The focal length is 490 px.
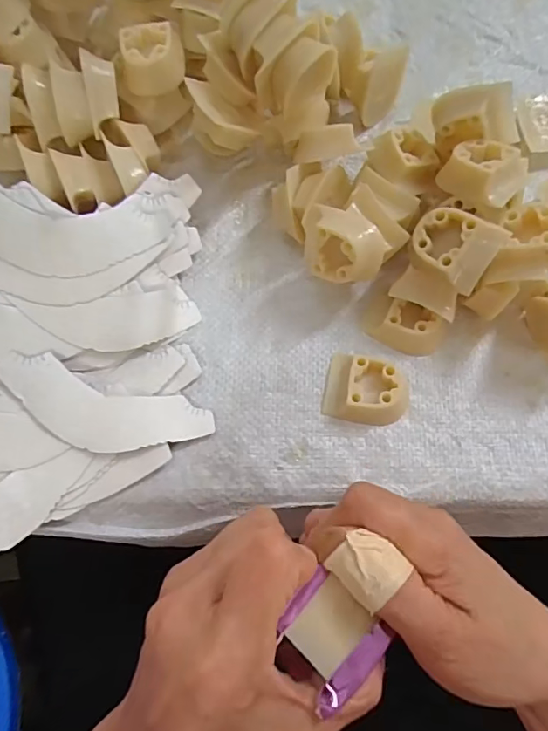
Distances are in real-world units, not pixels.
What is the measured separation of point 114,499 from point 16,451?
2.26 inches

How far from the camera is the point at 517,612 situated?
18.4 cm

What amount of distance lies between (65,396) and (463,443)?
0.222 meters

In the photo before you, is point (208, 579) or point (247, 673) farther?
point (208, 579)

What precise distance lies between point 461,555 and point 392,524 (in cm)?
2.9

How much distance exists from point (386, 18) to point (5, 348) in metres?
0.371

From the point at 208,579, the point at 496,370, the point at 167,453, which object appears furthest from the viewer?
the point at 496,370

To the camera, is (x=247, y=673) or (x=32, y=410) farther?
(x=32, y=410)

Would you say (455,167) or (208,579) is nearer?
(208,579)

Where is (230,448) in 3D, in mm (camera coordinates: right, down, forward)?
(-24, 46, 272)

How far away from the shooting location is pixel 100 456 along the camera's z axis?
262 millimetres

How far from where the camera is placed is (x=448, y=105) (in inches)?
10.74

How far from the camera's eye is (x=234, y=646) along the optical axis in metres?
0.147

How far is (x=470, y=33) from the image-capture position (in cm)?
36.4

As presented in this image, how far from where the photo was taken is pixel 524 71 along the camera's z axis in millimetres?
362

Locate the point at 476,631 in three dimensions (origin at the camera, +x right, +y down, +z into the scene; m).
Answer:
(0.070, 0.092, 0.170)

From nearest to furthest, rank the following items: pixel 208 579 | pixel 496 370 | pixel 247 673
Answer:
pixel 247 673
pixel 208 579
pixel 496 370

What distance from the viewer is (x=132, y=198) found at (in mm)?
280

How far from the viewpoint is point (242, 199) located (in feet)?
1.060

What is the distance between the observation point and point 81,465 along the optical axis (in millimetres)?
261

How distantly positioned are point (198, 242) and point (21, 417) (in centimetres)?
14.1

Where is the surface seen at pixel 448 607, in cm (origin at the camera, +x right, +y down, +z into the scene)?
(6.2, 8.6, 17.4)

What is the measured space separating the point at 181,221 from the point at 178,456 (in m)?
0.138
